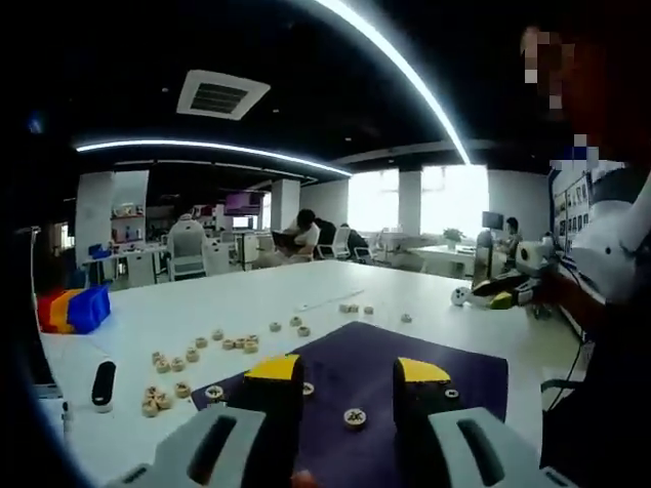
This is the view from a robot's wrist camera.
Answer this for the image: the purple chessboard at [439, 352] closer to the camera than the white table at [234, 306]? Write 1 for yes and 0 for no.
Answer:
1
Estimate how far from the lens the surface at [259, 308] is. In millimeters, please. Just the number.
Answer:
574
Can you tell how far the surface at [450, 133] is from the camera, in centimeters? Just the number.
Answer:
256.2
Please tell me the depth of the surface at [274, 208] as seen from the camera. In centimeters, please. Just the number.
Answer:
655.0
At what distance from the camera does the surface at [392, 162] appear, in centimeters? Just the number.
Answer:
496.6
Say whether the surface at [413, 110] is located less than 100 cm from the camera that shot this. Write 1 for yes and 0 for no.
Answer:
0
